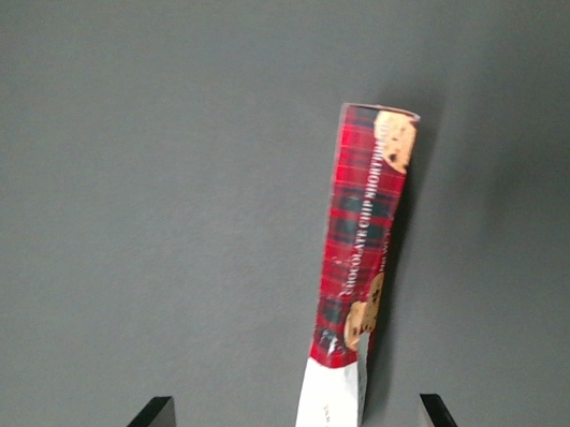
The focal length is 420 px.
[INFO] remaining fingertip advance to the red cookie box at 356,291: 7 centimeters
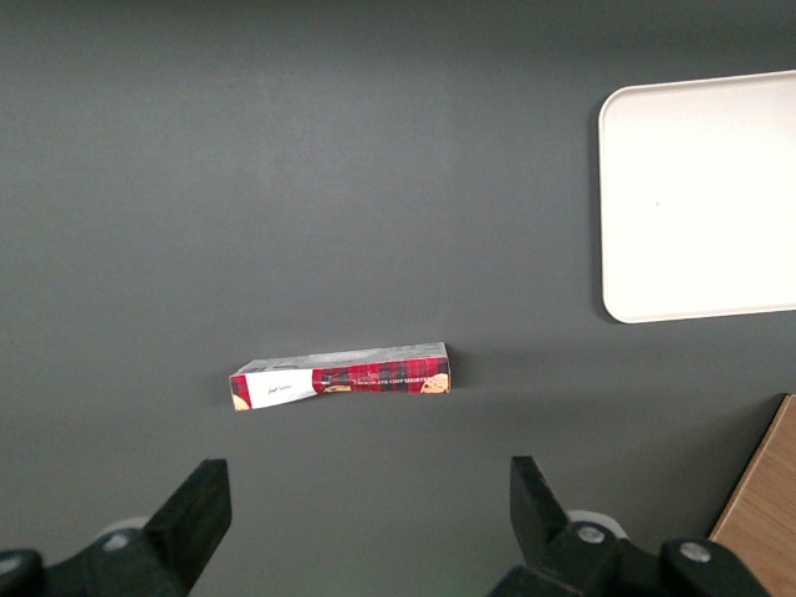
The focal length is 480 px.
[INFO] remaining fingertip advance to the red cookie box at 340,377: 33 centimeters
